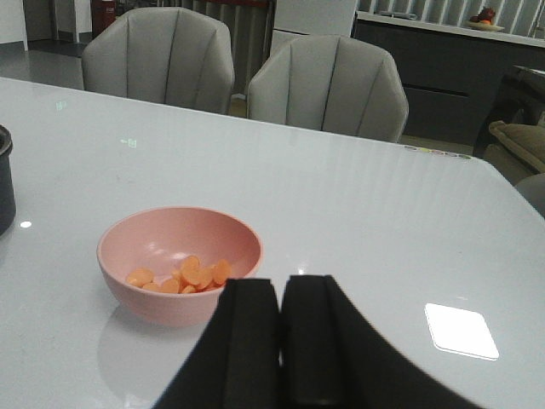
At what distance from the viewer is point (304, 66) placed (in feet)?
4.386

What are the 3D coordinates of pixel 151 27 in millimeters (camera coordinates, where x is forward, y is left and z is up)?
(1394, 392, 551)

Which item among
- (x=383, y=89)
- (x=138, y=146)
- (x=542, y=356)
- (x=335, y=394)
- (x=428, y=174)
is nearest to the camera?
(x=335, y=394)

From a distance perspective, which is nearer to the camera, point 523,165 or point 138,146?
point 138,146

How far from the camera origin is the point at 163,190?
0.570m

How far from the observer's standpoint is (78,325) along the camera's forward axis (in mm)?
337

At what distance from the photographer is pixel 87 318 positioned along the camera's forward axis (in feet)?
1.134

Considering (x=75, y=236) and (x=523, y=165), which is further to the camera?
(x=523, y=165)

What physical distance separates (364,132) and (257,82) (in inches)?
14.45

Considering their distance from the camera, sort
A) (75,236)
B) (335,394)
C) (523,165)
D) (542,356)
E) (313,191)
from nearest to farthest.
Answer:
(335,394), (542,356), (75,236), (313,191), (523,165)

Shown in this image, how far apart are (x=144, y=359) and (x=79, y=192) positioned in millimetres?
286

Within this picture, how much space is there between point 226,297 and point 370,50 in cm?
135.9

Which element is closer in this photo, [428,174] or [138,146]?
[138,146]

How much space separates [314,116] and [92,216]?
3.277 feet

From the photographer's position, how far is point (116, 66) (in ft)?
4.502

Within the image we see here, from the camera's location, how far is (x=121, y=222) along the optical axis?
0.379 metres

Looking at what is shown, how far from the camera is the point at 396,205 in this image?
2.065 ft

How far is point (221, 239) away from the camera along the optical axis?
413 millimetres

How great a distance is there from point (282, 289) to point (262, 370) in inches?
13.38

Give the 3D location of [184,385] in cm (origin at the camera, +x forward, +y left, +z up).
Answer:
(7.2, 1.5, -3.3)

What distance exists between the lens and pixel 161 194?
0.556m

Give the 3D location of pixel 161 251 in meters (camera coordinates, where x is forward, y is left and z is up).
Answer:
(0.405, 0.105, -0.055)

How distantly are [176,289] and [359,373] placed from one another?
1.019ft
